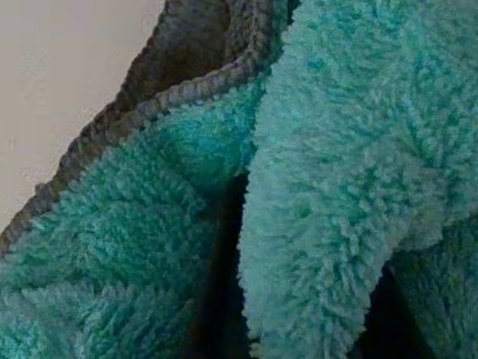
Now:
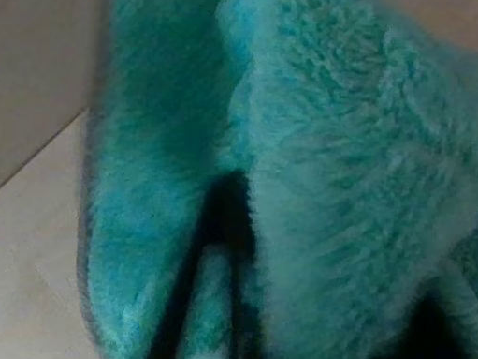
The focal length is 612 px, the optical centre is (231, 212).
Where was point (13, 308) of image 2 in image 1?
out of view
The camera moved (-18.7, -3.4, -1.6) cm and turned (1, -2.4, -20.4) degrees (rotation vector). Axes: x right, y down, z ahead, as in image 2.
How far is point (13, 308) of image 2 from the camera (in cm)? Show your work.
Match in image 1: out of view, so can't triangulate
Depth: about 21.3 cm
